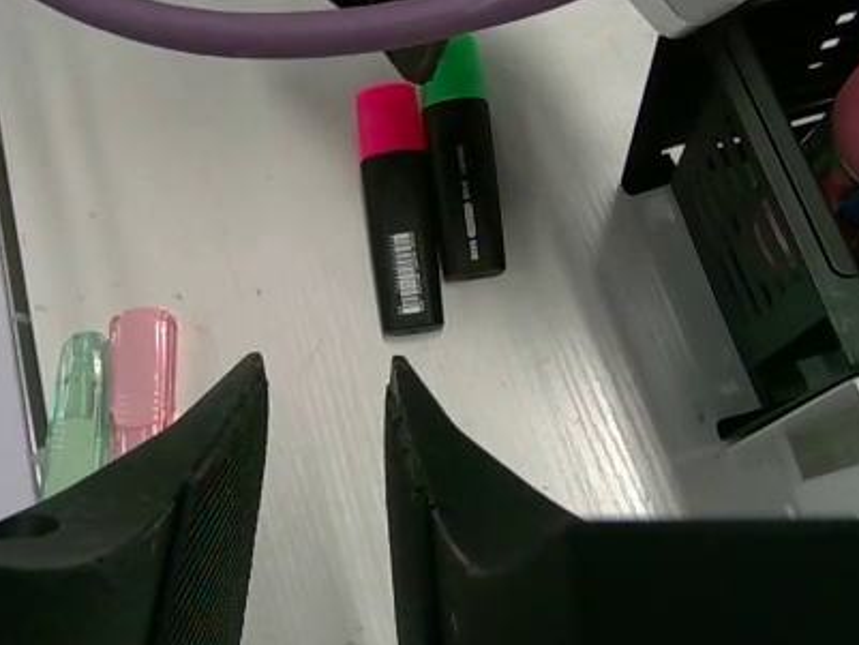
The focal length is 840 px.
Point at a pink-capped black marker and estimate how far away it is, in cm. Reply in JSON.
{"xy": [395, 172], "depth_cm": 33.9}
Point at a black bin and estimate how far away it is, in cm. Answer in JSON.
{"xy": [737, 93], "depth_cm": 20.2}
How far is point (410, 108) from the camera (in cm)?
34.9
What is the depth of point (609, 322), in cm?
32.1
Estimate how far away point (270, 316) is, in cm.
34.7
